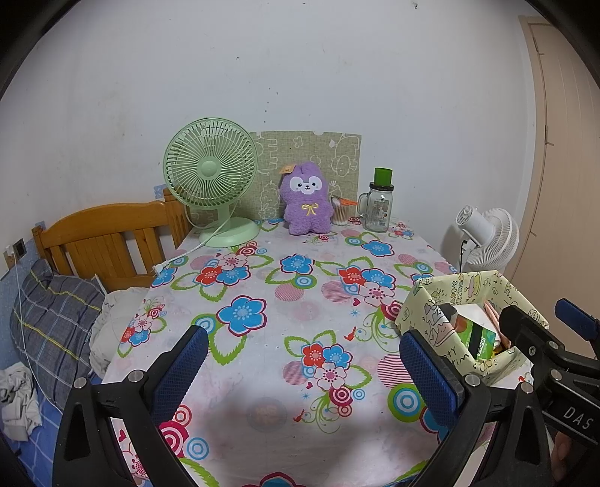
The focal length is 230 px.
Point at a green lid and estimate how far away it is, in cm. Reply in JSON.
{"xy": [382, 178], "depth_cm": 58.9}
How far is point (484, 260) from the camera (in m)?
0.67
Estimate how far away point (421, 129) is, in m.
0.63
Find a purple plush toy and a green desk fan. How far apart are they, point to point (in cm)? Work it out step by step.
Purple plush toy: pixel (309, 210), depth ≈ 60.9 cm
Green desk fan: pixel (209, 163), depth ≈ 42.0 cm
Offset across the image ≈ 22.2 cm
Depth offset = 60.9 - 42.0 = 18.9 cm
Total distance = sqrt(offset across the image^2 + depth offset^2) = sqrt(22.2^2 + 18.9^2) = 29.2 cm
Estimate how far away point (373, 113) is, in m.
0.60
